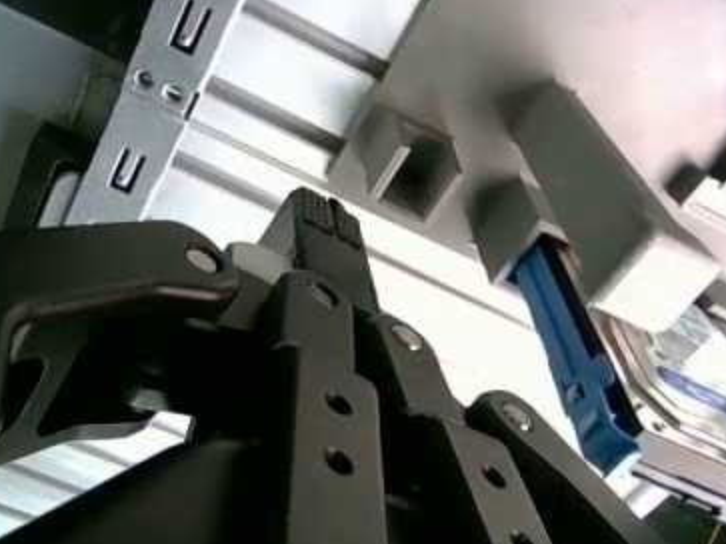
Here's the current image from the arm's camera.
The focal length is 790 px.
Of the spot at (129, 243) and the spot at (51, 479), which sits deeper in the scene? Answer in JSON. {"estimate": "spot at (51, 479)"}
Which is nearer to us in this shot, the spot at (329, 89) or the spot at (151, 155)? Answer in JSON. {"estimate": "spot at (151, 155)"}
camera to the spot at (389, 215) distance pls
Answer in centimetres. Answer in JSON. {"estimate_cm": 38.9}
Is the spot at (295, 43) at less than 20 cm from the camera? Answer in JSON. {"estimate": false}
Looking at this photo, what's the depth of the spot at (271, 115)? Answer in centimetres. Answer in JSON. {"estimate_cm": 36.0}
How far do you reckon the spot at (151, 155) is from the spot at (329, 89)? Answer in centimetres. Answer in JSON. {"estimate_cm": 18.5}
